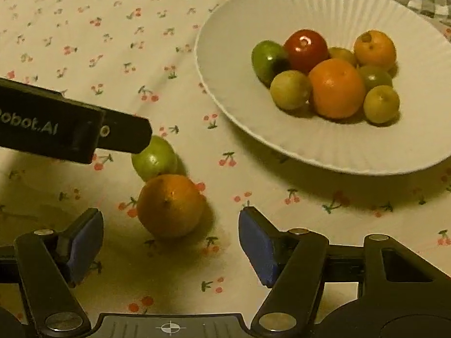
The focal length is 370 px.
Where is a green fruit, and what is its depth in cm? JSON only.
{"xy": [159, 159], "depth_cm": 22.0}
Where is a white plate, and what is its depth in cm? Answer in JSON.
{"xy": [433, 82], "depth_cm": 22.6}
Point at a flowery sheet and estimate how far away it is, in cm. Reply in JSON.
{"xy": [112, 40], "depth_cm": 34.5}
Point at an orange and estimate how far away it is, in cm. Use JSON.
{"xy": [337, 84], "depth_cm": 22.0}
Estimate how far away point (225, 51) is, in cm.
26.4
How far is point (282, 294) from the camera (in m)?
0.066
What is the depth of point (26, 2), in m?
0.434
